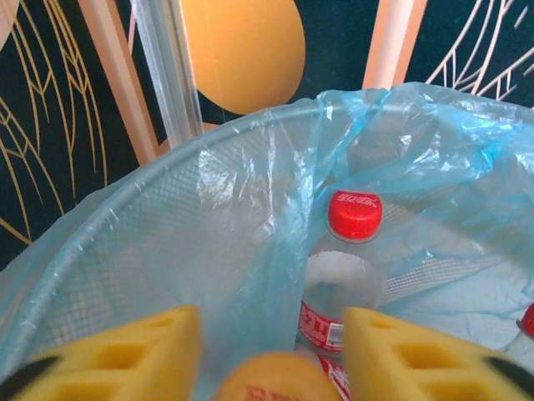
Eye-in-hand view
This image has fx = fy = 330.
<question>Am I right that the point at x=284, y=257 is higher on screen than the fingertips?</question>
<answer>yes</answer>
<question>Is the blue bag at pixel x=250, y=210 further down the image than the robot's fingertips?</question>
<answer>no</answer>
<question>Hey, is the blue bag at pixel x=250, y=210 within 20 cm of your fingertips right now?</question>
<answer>yes</answer>
